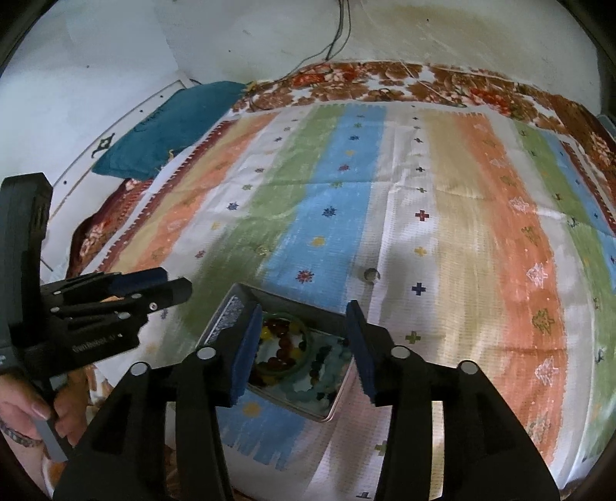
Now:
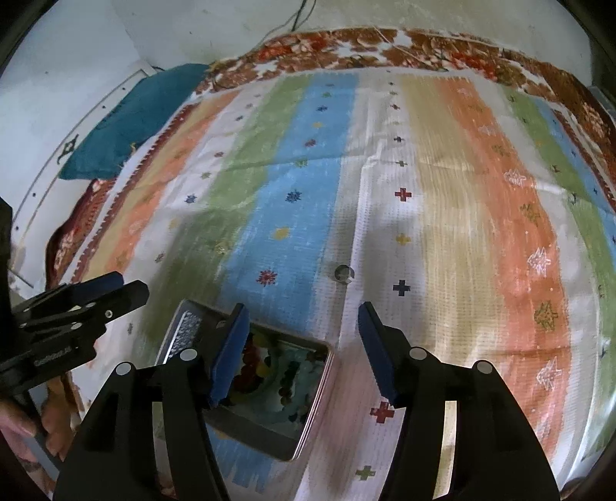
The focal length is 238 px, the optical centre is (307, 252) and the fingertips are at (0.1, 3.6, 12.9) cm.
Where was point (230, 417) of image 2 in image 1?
[260, 396]
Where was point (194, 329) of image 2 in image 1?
[237, 313]
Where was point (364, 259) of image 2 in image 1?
[388, 265]
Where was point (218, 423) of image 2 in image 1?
[248, 401]
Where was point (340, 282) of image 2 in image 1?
[368, 282]
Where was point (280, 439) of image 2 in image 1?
[306, 416]
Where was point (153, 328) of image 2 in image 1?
[190, 314]
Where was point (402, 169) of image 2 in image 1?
[422, 195]
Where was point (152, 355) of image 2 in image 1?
[186, 340]
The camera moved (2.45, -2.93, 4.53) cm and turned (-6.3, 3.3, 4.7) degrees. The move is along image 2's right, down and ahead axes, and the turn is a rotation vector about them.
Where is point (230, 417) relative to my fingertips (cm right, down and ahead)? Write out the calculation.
Same point in image 1: (260, 396)
Lens distortion: too large to triangulate
Depth: about 17.2 cm
Right of the camera: about -7.1 cm
Down from the camera: about 15.2 cm
From the fingertips = (right, down, depth) - fingertips = (-7.1, 15.2, 17.2) - (0.1, 3.6, 12.9) = (-7.2, 11.6, 4.3) cm
Between the fingers? no
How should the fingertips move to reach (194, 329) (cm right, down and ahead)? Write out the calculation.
Same point in image 1: (237, 313)
Lens distortion: too large to triangulate
Depth: about 20.3 cm
Right of the camera: about -11.0 cm
Down from the camera: about 7.5 cm
From the fingertips = (right, down, depth) - fingertips = (-11.0, 7.5, 20.3) - (0.1, 3.6, 12.9) = (-11.1, 3.9, 7.4) cm
Between the fingers? no
